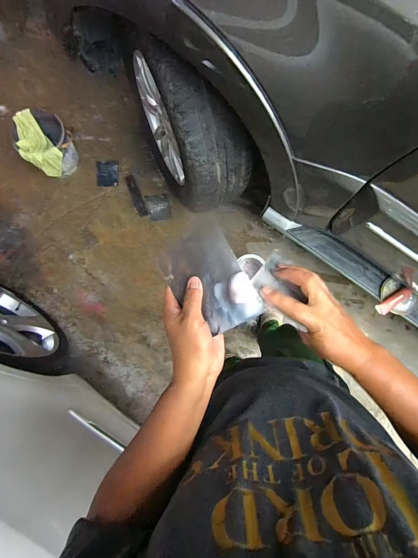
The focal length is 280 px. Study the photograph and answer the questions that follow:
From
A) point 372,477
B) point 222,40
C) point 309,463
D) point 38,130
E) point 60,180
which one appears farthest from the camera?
point 60,180

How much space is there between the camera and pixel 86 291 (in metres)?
1.45

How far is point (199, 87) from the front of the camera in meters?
0.82

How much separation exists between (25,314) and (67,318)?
179 millimetres

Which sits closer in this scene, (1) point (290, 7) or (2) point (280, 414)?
(2) point (280, 414)

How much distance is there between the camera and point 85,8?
1.02 m

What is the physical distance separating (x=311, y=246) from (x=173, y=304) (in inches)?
37.68

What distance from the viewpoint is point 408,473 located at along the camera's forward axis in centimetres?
25.5

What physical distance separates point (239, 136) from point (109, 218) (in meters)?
0.88

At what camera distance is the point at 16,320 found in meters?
1.32

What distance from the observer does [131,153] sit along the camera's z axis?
151.4cm

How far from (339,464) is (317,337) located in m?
0.14

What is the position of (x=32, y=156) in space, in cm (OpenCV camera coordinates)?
(-77.0, -53.4, 123.8)

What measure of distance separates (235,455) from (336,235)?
3.214ft

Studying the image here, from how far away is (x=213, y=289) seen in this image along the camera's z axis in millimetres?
363

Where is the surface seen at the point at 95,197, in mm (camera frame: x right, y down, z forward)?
(-608, -434, 1516)

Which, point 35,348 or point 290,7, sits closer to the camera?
point 290,7

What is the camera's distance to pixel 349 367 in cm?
37.8

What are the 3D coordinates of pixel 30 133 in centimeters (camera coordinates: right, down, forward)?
(-80.2, -65.2, 127.7)

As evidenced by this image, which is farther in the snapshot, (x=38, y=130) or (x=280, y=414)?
(x=38, y=130)

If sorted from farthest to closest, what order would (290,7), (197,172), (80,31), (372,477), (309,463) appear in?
1. (80,31)
2. (197,172)
3. (290,7)
4. (309,463)
5. (372,477)

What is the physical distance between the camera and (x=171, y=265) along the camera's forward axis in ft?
1.27

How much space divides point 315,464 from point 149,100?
1.35 meters
